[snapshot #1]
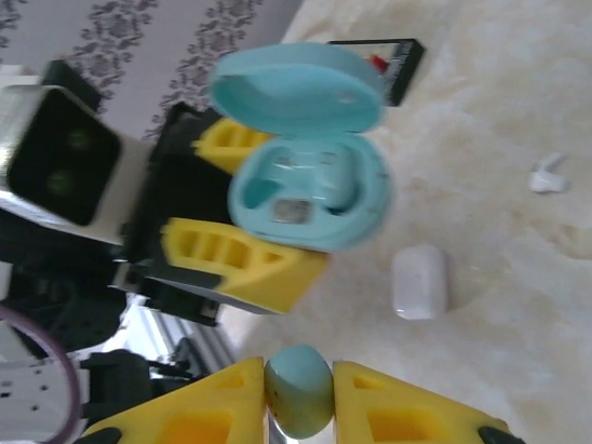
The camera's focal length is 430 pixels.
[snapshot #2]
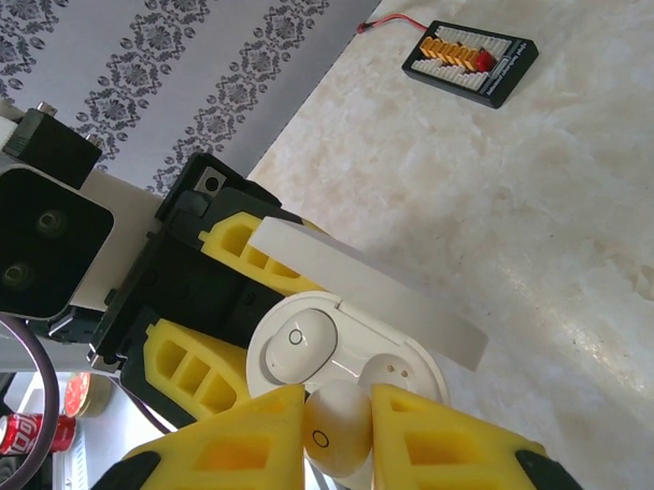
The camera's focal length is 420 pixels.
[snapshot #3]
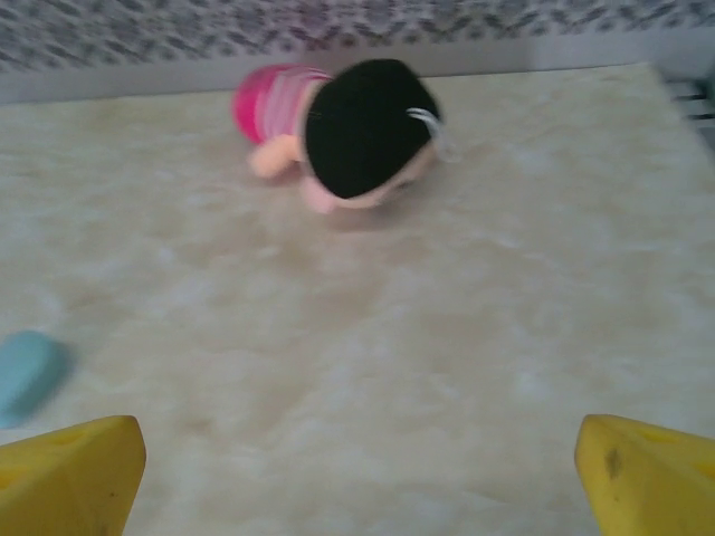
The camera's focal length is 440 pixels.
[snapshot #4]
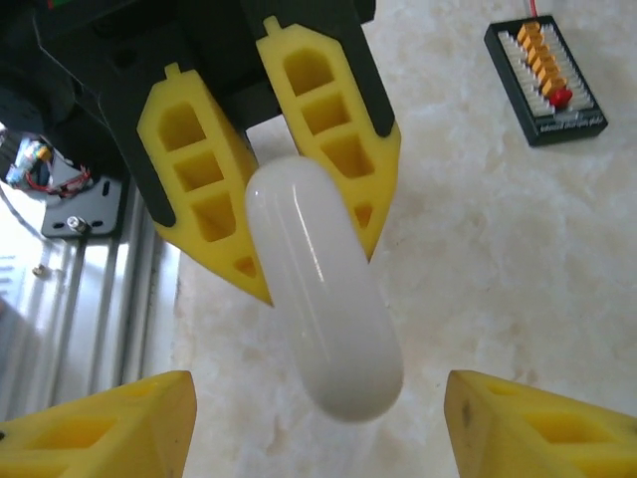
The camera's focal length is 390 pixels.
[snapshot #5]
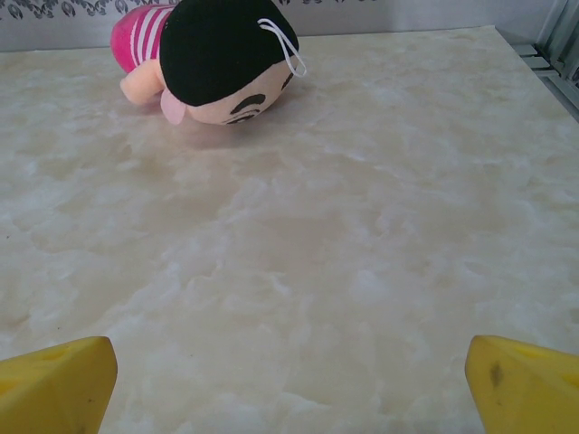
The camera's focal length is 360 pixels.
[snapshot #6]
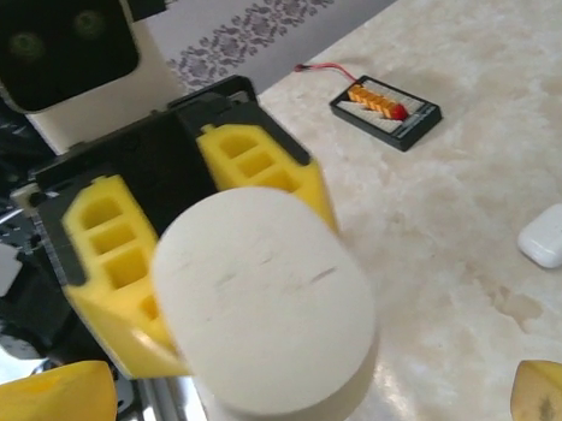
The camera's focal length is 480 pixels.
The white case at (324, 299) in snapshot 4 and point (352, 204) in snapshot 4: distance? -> 32 mm.
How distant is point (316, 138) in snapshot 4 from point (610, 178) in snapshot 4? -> 371 mm.
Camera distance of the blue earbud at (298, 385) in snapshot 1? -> 82 mm.
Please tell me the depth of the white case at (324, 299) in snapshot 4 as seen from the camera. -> 74 mm.
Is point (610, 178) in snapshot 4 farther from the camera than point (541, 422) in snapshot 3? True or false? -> True.
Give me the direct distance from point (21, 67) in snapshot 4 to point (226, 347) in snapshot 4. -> 241 mm.
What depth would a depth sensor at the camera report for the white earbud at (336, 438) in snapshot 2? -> 83 mm.
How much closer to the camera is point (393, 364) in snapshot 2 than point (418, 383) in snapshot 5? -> 59 mm.
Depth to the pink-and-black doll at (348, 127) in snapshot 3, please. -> 295 mm.
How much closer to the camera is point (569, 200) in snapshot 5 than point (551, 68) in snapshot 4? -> 139 mm.
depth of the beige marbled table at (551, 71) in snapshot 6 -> 523 mm.
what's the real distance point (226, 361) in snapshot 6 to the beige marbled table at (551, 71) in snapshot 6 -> 569 mm.
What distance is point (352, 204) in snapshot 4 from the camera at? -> 97 mm.
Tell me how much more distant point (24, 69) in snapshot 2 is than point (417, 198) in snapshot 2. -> 69 mm.
